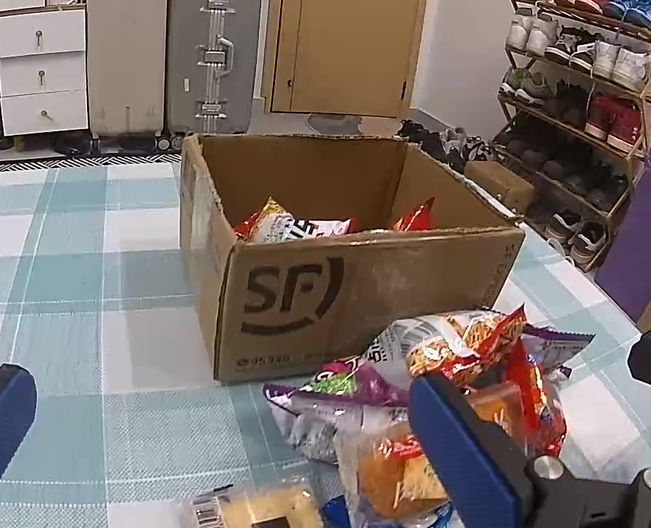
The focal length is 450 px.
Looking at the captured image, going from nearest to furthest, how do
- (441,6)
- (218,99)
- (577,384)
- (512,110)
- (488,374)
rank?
(488,374), (577,384), (218,99), (512,110), (441,6)

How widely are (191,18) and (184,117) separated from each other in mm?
407

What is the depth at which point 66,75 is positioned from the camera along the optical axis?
4.466 feet

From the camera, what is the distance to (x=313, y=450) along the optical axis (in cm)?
23.2

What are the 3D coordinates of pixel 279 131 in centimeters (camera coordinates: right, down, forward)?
(-21.2, -65.3, 213.7)

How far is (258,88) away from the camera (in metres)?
2.267

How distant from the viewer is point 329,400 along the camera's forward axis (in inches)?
7.90

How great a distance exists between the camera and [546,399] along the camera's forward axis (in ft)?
0.784

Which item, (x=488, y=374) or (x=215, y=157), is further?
(x=215, y=157)

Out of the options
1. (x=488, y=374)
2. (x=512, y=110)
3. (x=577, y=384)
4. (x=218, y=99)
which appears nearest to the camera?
(x=488, y=374)

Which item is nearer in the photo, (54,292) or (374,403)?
(374,403)

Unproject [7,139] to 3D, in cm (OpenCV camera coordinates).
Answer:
(-128.9, -51.7, 145.0)

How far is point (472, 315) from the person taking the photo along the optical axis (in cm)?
24.7

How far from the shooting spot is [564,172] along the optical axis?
5.160 feet

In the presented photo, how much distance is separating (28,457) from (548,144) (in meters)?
1.992

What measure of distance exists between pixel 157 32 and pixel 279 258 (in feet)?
5.220

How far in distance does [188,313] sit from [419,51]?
275.1 centimetres

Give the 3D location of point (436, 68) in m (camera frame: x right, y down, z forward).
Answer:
(0.738, -1.173, 2.528)

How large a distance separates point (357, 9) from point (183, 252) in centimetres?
237.5

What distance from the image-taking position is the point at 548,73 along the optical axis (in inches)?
65.32

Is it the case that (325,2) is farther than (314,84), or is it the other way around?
(314,84)

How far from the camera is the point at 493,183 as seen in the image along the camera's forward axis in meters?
1.610

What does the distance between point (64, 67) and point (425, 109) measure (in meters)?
2.122
